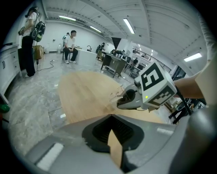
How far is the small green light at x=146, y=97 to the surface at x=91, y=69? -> It comes to 202.4 centimetres.
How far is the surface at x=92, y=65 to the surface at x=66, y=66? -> It comes to 107.9 centimetres.
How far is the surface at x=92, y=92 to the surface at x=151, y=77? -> It comes to 28.1 centimetres.
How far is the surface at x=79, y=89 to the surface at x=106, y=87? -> It comes to 18.9 centimetres.
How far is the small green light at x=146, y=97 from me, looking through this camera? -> Around 9.0 centimetres.
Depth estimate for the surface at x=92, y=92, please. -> 29.4 centimetres or so.
